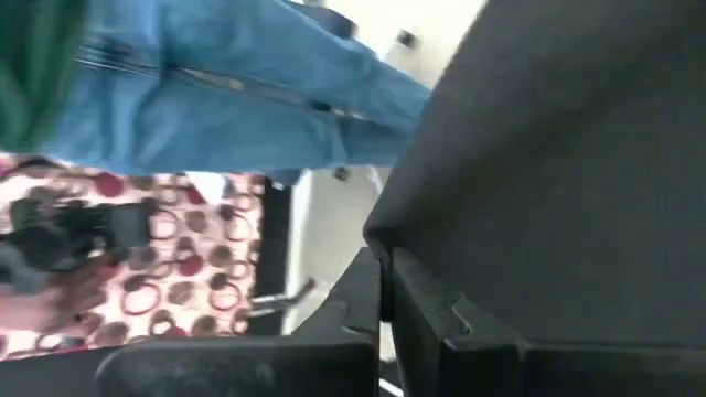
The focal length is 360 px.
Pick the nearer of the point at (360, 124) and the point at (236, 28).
point at (236, 28)

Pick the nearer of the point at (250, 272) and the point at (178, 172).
point at (178, 172)

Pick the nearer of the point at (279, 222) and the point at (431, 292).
point at (431, 292)

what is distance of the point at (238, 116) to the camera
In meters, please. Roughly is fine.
0.65

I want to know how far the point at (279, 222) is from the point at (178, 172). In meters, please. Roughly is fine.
1.16

